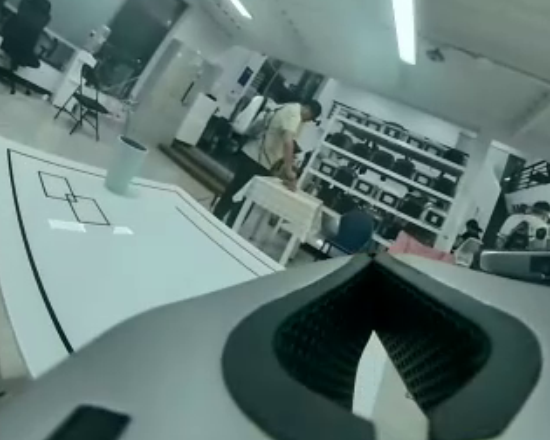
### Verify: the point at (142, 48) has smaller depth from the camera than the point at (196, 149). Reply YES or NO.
YES

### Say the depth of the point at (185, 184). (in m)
Around 4.13 m

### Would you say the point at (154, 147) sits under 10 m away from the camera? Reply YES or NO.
YES

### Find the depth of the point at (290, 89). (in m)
Around 5.20 m

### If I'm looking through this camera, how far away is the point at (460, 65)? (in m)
Around 2.14 m

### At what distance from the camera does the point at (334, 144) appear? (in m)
Around 3.68 m

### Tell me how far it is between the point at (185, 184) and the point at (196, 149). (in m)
Around 1.83 m

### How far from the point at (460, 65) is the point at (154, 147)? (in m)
Around 5.24 m

